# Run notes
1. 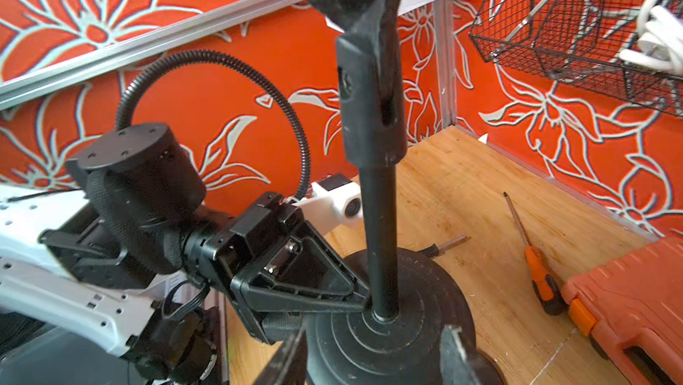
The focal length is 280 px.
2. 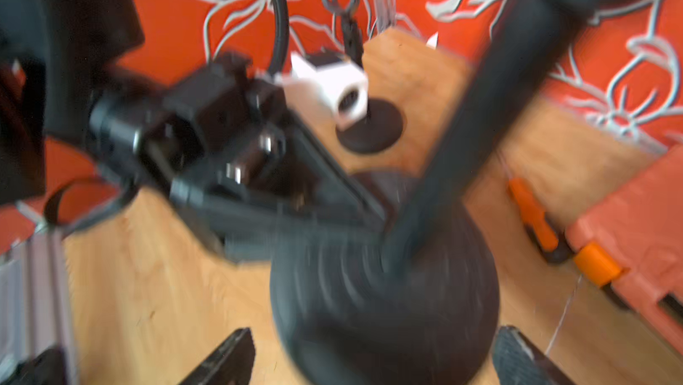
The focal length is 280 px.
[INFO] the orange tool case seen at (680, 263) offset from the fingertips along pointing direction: 0.14 m
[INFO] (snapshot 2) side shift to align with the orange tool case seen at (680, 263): 0.28 m right
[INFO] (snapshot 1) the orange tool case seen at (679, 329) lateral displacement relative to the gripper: 0.36 m right
